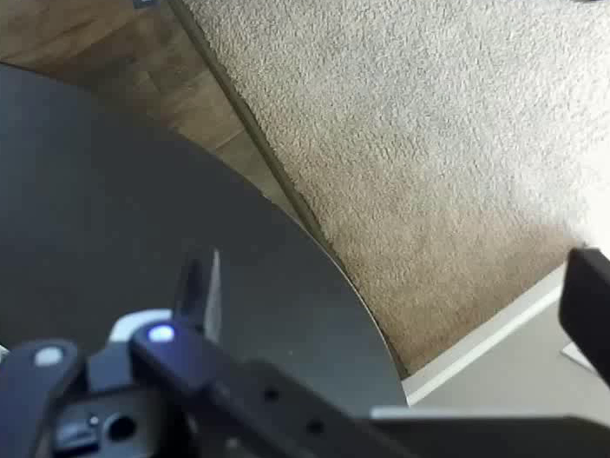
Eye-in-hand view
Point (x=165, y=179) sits 0.57 meters from the camera.
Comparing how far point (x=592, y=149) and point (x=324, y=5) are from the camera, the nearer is point (x=324, y=5).
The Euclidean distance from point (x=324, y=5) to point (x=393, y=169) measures 0.40 meters.
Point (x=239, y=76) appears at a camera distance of 1.33 meters.
